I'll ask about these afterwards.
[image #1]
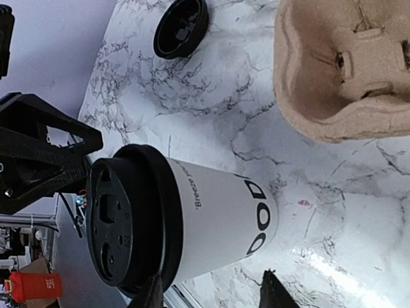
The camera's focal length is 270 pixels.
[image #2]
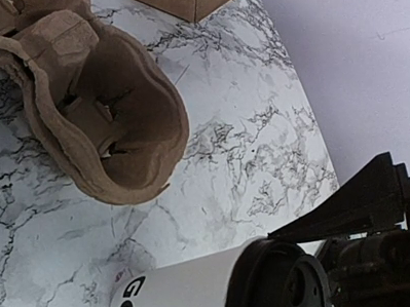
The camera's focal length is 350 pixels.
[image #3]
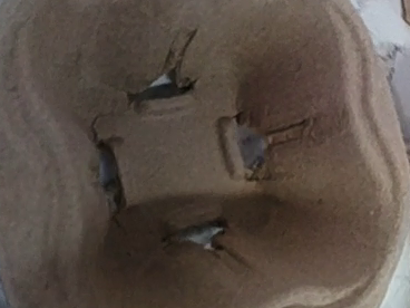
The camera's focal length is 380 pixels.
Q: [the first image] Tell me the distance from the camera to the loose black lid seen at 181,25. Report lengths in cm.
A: 32 centimeters
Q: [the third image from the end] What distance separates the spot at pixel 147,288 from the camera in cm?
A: 8 centimeters
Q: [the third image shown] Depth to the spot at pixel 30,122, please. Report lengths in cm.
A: 6 centimeters
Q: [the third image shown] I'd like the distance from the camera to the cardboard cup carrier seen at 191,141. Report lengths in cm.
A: 11 centimeters
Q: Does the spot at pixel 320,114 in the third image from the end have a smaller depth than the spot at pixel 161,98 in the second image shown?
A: yes
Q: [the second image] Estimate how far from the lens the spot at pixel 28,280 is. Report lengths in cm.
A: 18 centimeters
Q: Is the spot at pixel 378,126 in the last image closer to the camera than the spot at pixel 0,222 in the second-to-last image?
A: yes
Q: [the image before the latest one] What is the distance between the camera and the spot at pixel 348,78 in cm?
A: 64 centimeters
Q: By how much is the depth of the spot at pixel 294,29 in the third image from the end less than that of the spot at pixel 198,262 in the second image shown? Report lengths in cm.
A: 4 centimeters
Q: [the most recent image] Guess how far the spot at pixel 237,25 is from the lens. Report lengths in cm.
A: 9 centimeters
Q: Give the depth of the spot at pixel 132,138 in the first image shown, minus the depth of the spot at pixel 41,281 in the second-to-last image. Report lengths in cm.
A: 20 centimeters
